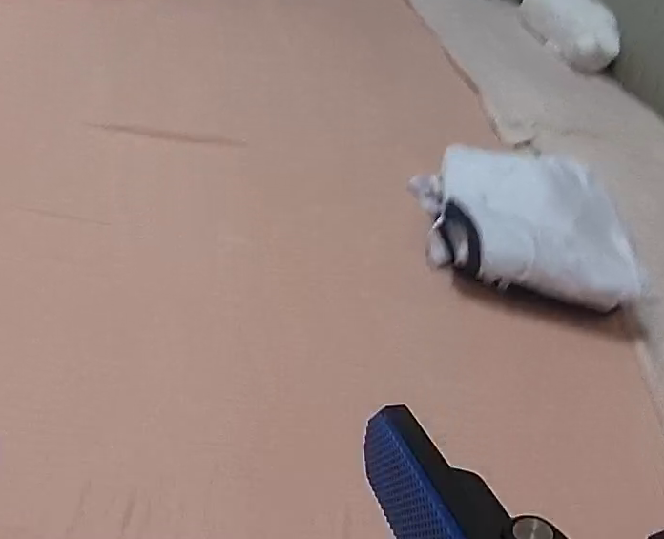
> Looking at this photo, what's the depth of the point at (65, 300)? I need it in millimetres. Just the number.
371
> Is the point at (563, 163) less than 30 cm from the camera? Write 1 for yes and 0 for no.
0
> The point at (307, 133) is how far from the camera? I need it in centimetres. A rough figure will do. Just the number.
65
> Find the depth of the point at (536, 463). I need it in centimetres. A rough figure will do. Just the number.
41
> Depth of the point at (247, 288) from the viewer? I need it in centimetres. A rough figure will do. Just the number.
44
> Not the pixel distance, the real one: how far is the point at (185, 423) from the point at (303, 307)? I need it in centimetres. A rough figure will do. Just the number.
14
